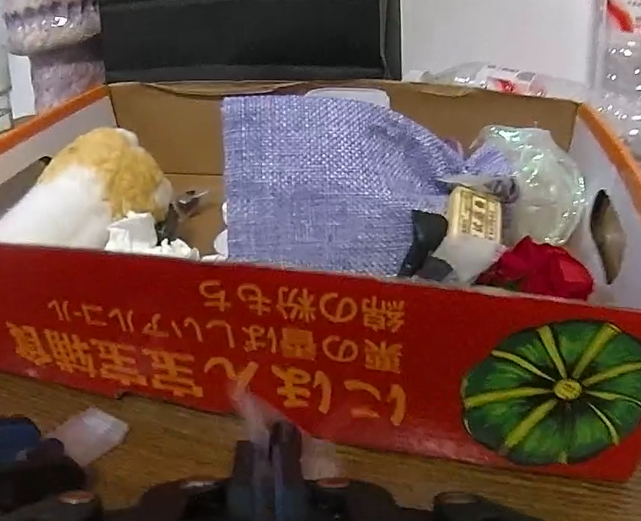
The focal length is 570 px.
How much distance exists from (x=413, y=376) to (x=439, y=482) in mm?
41

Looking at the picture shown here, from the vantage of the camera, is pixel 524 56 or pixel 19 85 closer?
pixel 524 56

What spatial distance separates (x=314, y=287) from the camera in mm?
154

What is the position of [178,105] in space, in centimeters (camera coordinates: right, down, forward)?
(-9.6, -10.9, 38.2)

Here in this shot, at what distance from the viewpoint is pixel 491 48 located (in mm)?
499

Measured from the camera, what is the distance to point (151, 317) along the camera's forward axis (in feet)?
0.575

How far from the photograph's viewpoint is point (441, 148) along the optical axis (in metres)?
0.244

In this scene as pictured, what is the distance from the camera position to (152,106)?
1.269 feet

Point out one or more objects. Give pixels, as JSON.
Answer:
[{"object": "blurred pale wrapper", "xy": [262, 419]}]

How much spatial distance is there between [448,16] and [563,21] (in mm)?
109

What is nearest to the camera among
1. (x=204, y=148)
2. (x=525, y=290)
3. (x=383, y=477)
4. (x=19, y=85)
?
(x=383, y=477)

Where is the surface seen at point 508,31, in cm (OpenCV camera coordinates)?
(17.7, -21.4, 48.6)

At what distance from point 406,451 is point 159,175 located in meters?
0.171

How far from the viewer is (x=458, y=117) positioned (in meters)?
0.341

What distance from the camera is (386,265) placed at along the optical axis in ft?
0.734

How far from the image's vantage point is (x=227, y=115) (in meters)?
0.213

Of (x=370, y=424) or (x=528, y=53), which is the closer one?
(x=370, y=424)

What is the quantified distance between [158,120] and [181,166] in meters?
0.038
